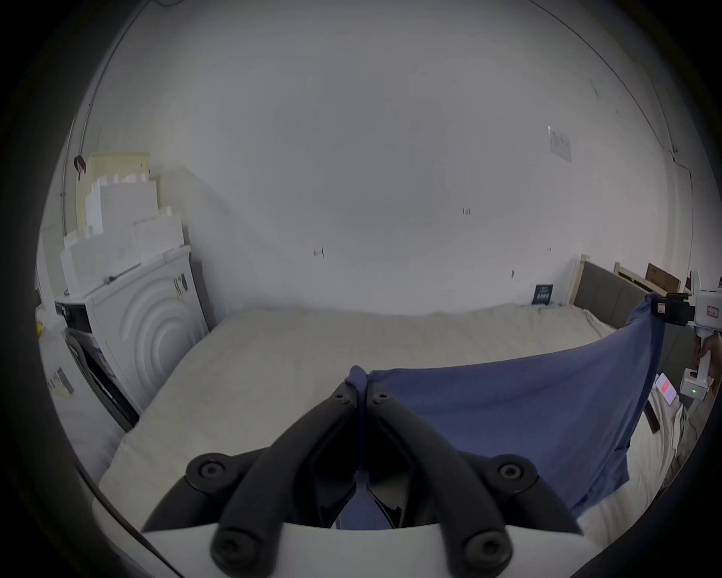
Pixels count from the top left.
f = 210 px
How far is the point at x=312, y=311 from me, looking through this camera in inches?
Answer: 37.0
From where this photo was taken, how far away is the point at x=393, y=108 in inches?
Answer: 25.6
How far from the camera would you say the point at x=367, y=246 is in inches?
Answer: 34.5
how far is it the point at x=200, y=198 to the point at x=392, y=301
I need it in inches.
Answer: 40.9
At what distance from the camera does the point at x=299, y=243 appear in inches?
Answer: 34.0
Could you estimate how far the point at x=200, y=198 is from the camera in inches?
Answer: 29.7
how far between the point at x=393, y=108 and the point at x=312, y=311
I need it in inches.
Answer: 37.1
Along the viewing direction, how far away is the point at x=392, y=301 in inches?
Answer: 38.4
